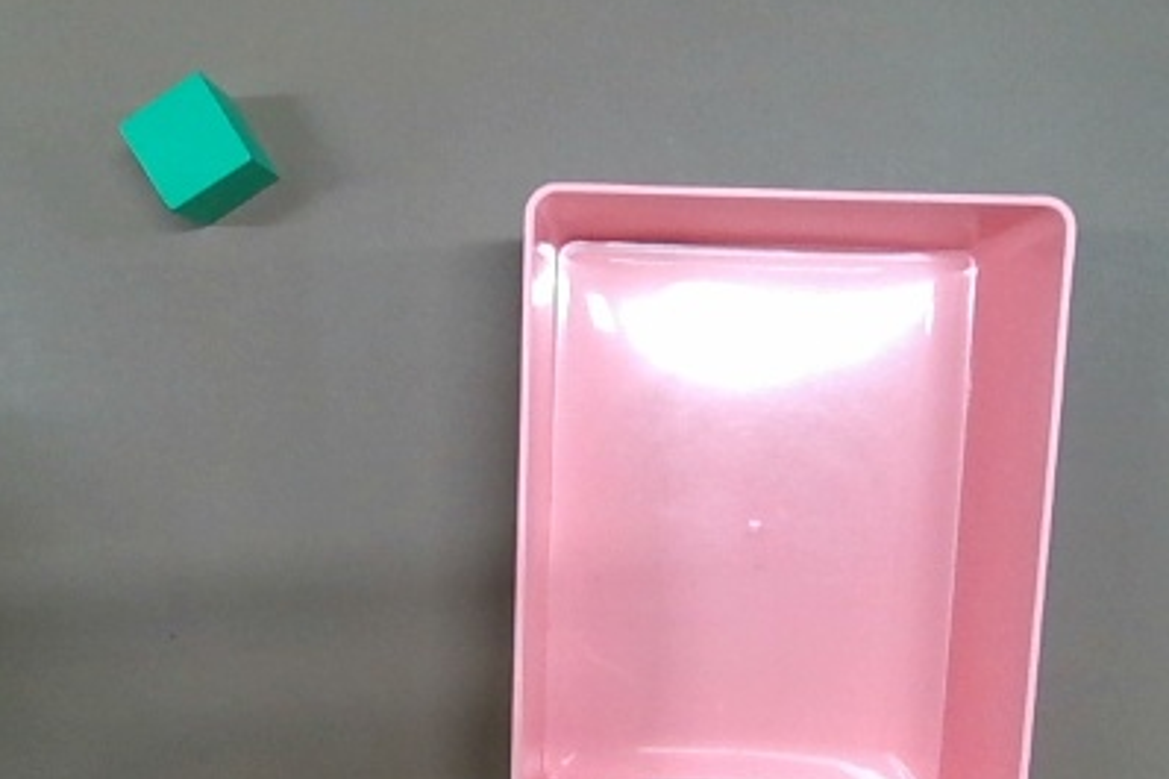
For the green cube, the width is 6 centimetres.
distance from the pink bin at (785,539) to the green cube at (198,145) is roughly 36 centimetres
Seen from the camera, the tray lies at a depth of 52 centimetres.
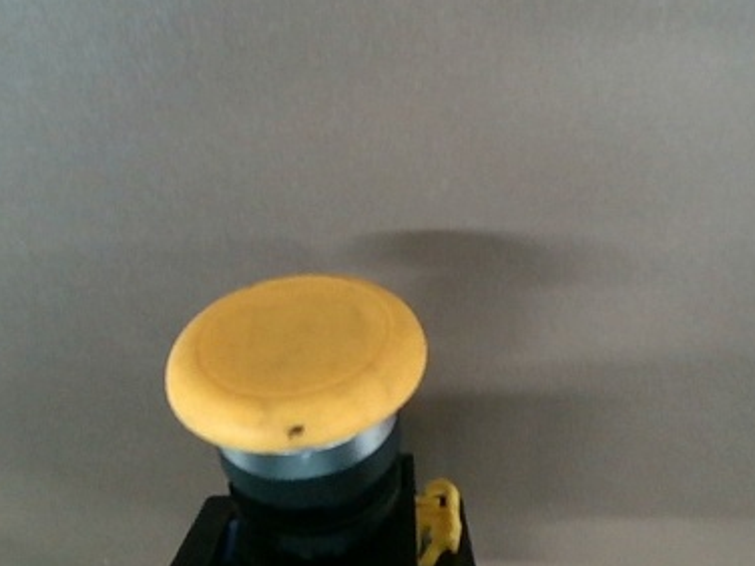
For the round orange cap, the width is 4 centimetres.
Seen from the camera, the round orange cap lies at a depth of 12 centimetres.
